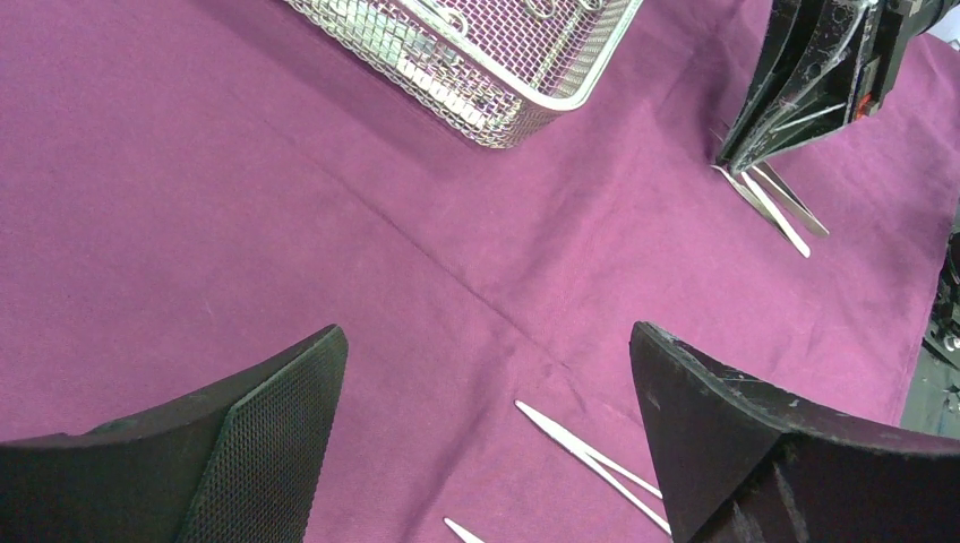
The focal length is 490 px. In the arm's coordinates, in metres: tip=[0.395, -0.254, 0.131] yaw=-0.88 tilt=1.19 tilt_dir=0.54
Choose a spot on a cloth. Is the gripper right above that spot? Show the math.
Cloth: at (245, 200)
Spot straight below the gripper: (413, 368)
Offset right in the picture ≈ -0.087 m
Offset up in the picture ≈ 0.075 m
Picture right, in the arm's axes = (cos(yaw), sin(yaw)) = (cos(-0.88), sin(-0.88)) = (0.637, -0.771)
Picture up, in the arm's axes = (-sin(yaw), cos(yaw)) = (0.771, 0.637)
Move = offset right × picture right + offset up × picture up = -0.087 × (0.637, -0.771) + 0.075 × (0.771, 0.637) = (0.002, 0.115) m
Target = tip + move = (0.395, -0.254) + (0.002, 0.115) = (0.397, -0.139) m
Length of the move = √(0.002² + 0.115²) = 0.115 m
Lined up (within 0.02 m)? 0.115 ≥ 0.02, so no
